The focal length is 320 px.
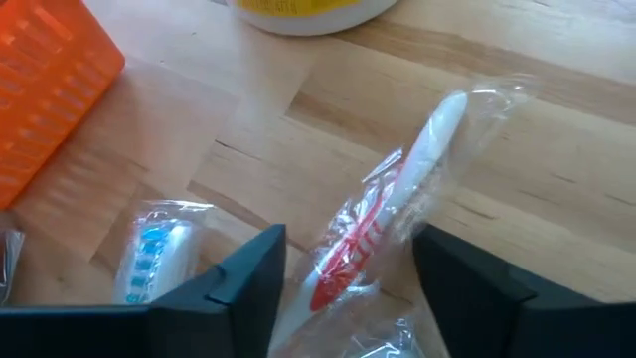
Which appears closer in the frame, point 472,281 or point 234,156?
point 472,281

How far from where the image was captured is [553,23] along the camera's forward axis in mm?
127

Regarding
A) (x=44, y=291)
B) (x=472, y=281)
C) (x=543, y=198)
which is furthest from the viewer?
(x=44, y=291)

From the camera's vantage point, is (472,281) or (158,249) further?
(158,249)

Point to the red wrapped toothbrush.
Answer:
[383, 224]

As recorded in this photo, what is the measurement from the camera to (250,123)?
137mm

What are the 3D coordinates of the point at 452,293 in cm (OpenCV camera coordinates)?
(3.2, 2.8, 7.9)

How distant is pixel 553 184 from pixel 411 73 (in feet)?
0.215

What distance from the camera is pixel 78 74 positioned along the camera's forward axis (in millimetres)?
133

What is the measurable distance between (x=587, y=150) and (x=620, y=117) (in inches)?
0.68

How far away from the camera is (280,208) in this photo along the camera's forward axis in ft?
0.401

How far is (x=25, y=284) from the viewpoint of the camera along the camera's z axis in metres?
0.130

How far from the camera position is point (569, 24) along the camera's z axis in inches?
4.94

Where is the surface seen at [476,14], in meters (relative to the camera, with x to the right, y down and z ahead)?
(0.064, -0.069, 0.135)

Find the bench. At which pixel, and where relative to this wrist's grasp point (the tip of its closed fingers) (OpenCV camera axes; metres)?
(556, 200), offset (0.067, -0.011, -0.003)

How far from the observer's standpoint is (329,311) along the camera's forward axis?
0.351ft

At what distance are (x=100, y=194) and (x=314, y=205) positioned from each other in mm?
96

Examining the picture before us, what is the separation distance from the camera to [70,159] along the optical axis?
0.148 metres

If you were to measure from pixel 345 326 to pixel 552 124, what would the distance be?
0.332ft
